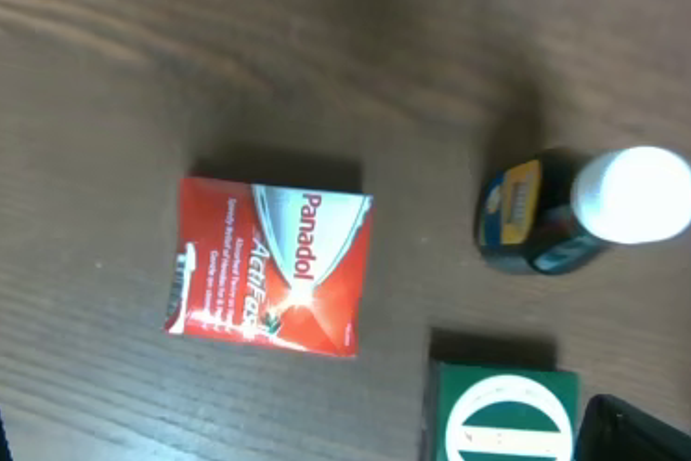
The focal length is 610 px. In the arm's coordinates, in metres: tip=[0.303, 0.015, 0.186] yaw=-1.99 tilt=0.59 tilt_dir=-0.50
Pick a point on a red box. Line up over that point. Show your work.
Red box: pixel (266, 289)
Spot straight below the gripper: (252, 347)
Offset right in the picture ≈ 0.006 m
Offset up in the picture ≈ 0.025 m
Picture right, in the arm's axes = (cos(yaw), sin(yaw)) = (cos(-1.99), sin(-1.99)) = (-0.407, -0.913)
Picture up, in the arm's axes = (-sin(yaw), cos(yaw)) = (0.913, -0.407)
Move = offset right × picture right + offset up × picture up = 0.006 × (-0.407, -0.913) + 0.025 × (0.913, -0.407) = (0.020, -0.016) m
New position = tip + move = (0.303, 0.015) + (0.020, -0.016) = (0.323, -0.001) m
Distance to move = √(0.020² + (-0.016)²) = 0.026 m
Already lined up (within 0.02 m)? 0.026 ≥ 0.02, so no
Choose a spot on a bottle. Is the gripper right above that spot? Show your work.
Bottle: pixel (567, 205)
Spot straight below the gripper: (252, 347)
Offset right in the picture ≈ 0.110 m
Offset up in the picture ≈ 0.055 m
Picture right, in the arm's axes = (cos(yaw), sin(yaw)) = (cos(-1.99), sin(-1.99)) = (-0.407, -0.913)
Picture up, in the arm's axes = (-sin(yaw), cos(yaw)) = (0.913, -0.407)
Move = offset right × picture right + offset up × picture up = 0.110 × (-0.407, -0.913) + 0.055 × (0.913, -0.407) = (0.005, -0.123) m
New position = tip + move = (0.303, 0.015) + (0.005, -0.123) = (0.308, -0.108) m
Distance to move = √(0.005² + (-0.123)²) = 0.123 m
Lined up (within 0.02 m)? 0.123 ≥ 0.02, so no
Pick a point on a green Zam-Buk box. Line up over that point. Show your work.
Green Zam-Buk box: pixel (502, 411)
Spot straight below the gripper: (252, 347)
Offset right in the picture ≈ 0.111 m
Offset up in the picture ≈ -0.028 m
Picture right, in the arm's axes = (cos(yaw), sin(yaw)) = (cos(-1.99), sin(-1.99)) = (-0.407, -0.913)
Picture up, in the arm's axes = (-sin(yaw), cos(yaw)) = (0.913, -0.407)
Move = offset right × picture right + offset up × picture up = 0.111 × (-0.407, -0.913) + (-0.028) × (0.913, -0.407) = (-0.071, -0.090) m
New position = tip + move = (0.303, 0.015) + (-0.071, -0.090) = (0.232, -0.075) m
Distance to move = √((-0.071)² + (-0.090)²) = 0.115 m
Already lined up (within 0.02 m)? 0.115 ≥ 0.02, so no
